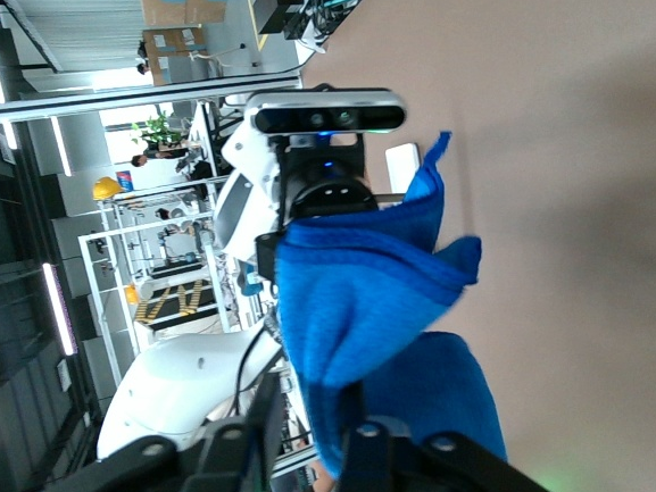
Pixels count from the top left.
Work out how far pixel (509, 420) is from the towel at (370, 303). Roughly is fine. My estimate is 73 centimetres.
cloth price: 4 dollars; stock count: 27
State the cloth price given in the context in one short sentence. The cloth price is 4 dollars.
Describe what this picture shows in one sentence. A sideways view of a workshop shows a blue cloth by a robot gripper, with white robot arms, a camera and metal frames around it.
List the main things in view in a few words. Blue cloth, robot arms, camera, gripper, cardboard boxes, plant
How far back from the lens is pixel (515, 465)? Roughly is fine. Pixel (515, 465) sits about 75 centimetres away.
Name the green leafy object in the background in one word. Plant
What's the depth to the towel at (370, 303)? Roughly is fine. Approximately 14 centimetres.
